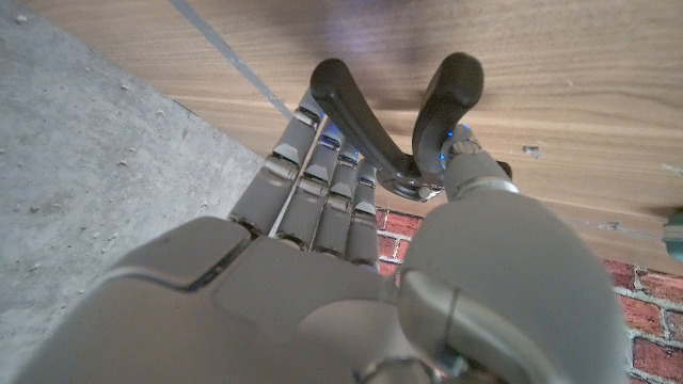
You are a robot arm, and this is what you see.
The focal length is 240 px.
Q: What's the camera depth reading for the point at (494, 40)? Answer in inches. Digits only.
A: 5.2
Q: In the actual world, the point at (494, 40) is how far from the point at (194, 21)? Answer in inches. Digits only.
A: 8.5
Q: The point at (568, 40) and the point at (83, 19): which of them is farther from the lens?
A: point at (83, 19)
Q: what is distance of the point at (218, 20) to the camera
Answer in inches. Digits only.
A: 7.1
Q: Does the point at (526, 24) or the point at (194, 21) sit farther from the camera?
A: point at (194, 21)
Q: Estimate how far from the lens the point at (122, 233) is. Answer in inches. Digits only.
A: 14.0
